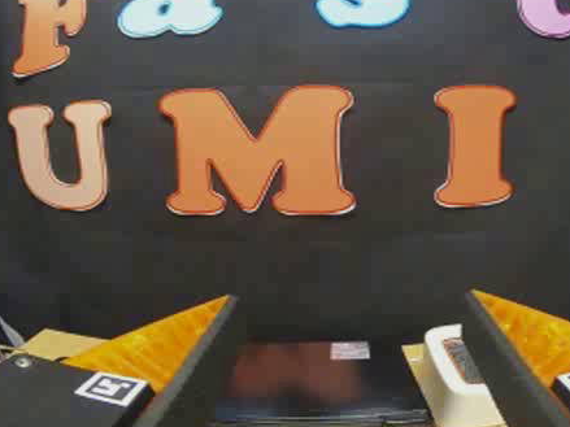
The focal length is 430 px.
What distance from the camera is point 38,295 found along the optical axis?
100.3 centimetres

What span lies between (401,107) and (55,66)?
81.4 cm

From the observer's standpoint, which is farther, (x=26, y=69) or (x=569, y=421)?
(x=26, y=69)

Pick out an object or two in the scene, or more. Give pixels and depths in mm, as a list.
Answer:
- dark toaster oven (317,401): 481 mm

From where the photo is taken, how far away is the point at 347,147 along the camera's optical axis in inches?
32.23

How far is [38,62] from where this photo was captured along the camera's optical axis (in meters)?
0.865

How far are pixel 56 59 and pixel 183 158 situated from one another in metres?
0.446

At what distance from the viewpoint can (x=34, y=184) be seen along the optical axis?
0.938 m

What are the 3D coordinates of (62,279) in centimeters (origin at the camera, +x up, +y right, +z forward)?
(-21.1, -57.2, 97.6)

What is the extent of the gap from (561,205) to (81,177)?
1083 millimetres

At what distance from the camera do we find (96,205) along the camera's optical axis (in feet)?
3.019

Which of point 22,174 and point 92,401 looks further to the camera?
point 22,174

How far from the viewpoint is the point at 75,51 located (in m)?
0.848

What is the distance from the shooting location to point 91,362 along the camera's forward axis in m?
0.105

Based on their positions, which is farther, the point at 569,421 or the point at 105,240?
the point at 105,240

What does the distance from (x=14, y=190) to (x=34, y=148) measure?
0.146 m

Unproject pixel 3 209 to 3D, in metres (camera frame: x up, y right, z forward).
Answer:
(-0.022, -0.768, 0.969)

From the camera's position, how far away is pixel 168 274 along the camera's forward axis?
0.924 m
